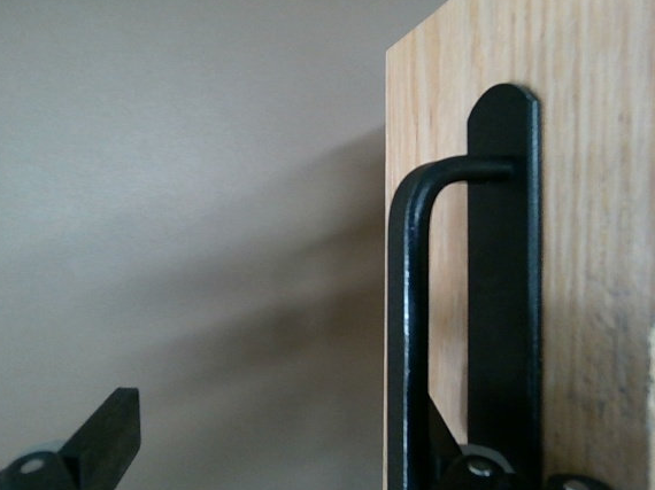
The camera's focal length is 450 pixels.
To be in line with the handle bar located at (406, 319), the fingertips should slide 3.9 centimetres to the right.
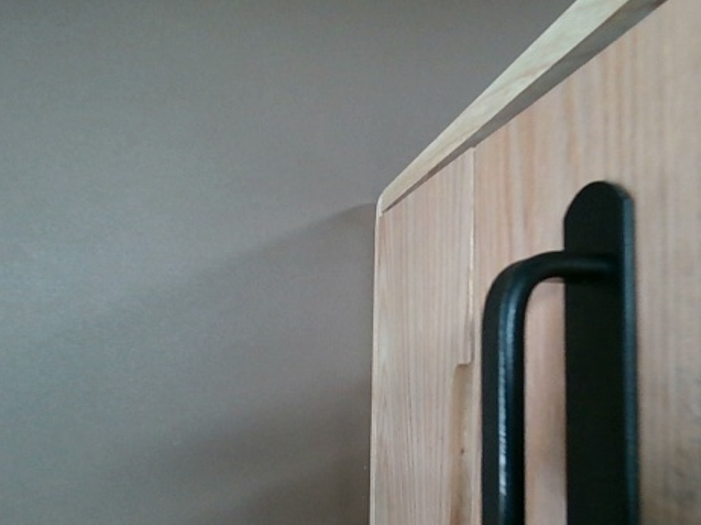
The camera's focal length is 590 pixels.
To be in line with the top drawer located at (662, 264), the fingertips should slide 6.7 centimetres to the right.
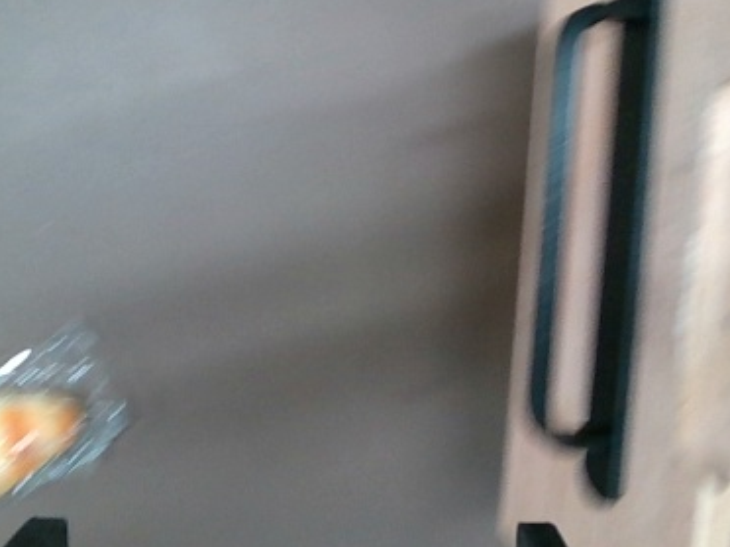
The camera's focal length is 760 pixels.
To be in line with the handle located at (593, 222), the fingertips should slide 11.4 centimetres to the right.
